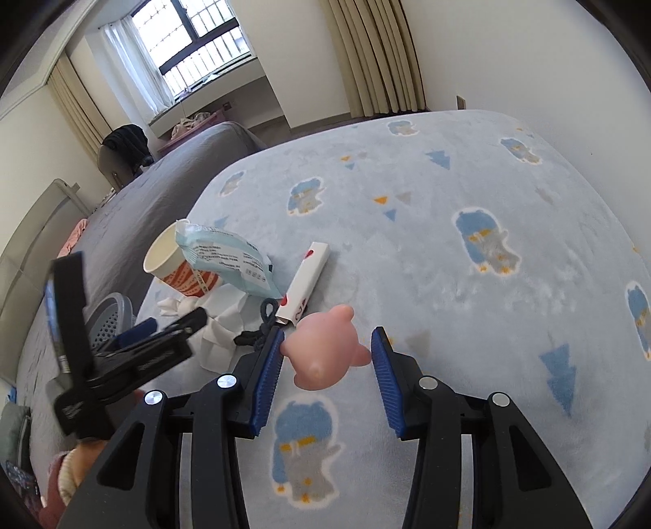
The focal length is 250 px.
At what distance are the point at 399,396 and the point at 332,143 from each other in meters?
0.446

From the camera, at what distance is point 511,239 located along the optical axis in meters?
0.190

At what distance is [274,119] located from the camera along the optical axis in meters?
2.116

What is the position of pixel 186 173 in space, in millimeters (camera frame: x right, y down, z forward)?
(-470, -350, 688)

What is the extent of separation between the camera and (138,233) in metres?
0.528

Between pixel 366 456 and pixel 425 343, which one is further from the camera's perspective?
pixel 425 343

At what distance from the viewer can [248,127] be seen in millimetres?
2198

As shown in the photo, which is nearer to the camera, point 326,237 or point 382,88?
point 326,237

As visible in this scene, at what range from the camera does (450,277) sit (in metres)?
0.192

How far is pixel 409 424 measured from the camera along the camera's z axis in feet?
0.199

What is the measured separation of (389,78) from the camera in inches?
47.25

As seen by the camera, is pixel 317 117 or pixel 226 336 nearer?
pixel 226 336

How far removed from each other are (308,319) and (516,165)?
1.135 feet

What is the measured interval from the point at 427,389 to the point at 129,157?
230.8cm

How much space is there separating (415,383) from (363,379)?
0.334ft

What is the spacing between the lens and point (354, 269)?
22.9 centimetres

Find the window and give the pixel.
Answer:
[195,53]

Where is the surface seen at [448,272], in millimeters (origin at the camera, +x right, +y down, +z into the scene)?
(103, -5, 196)
